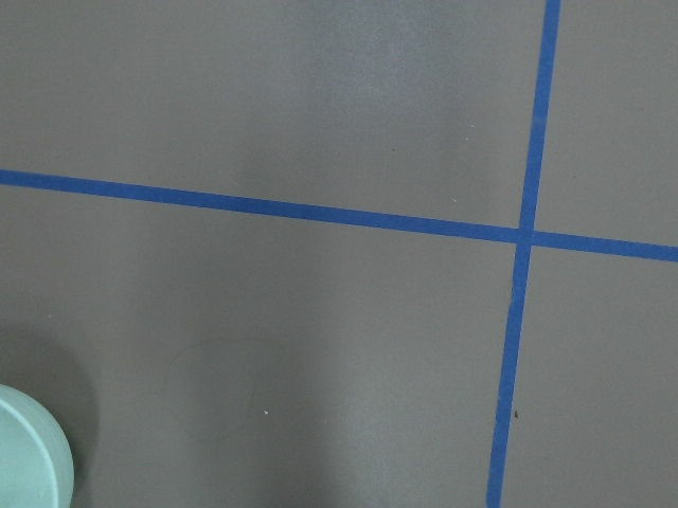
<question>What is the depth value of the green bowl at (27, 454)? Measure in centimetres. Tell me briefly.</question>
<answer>It's 33.0 cm away.</answer>
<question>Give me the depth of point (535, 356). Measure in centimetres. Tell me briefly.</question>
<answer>It's roughly 33.0 cm from the lens.</answer>
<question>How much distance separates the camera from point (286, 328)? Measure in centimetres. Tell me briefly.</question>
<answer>Estimated at 33.2 cm.</answer>
